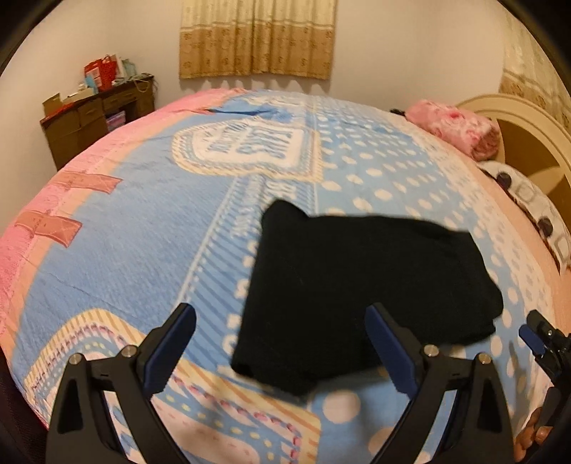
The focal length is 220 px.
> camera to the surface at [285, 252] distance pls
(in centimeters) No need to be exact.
18cm
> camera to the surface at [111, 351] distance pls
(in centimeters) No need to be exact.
14cm
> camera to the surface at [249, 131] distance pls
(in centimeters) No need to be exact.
47cm
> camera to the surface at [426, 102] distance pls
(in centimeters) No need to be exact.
90cm
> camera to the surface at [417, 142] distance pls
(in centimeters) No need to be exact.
62cm
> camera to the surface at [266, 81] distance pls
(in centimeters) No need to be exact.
170cm
